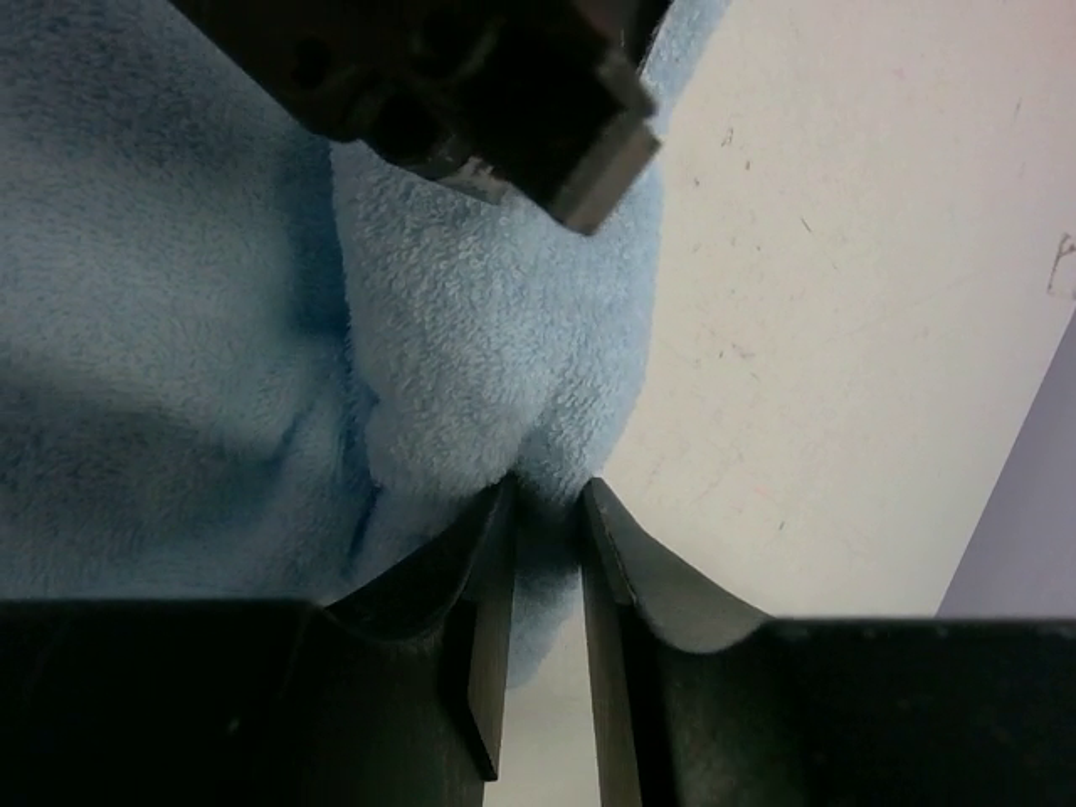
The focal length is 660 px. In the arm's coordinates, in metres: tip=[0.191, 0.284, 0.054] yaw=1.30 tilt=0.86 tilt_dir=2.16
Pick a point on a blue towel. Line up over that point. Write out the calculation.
Blue towel: pixel (278, 345)
Where the gripper would land: (545, 493)
Gap right in the picture ≈ -0.043 m
Gap up in the picture ≈ 0.033 m
Picture right, in the arm's axes = (cos(yaw), sin(yaw)) = (cos(1.30), sin(1.30)) = (0.267, 0.964)
Picture up, in the arm's axes = (-sin(yaw), cos(yaw)) = (-0.964, 0.267)
Move = gap right × picture right + gap up × picture up = -0.043 × (0.267, 0.964) + 0.033 × (-0.964, 0.267) = (-0.043, -0.033) m
Goal = tip + move = (0.191, 0.284) + (-0.043, -0.033) = (0.148, 0.251) m
Distance to move = √((-0.043)² + (-0.033)²) = 0.054 m
Already lined up (within 0.02 m)? 0.054 ≥ 0.02, so no
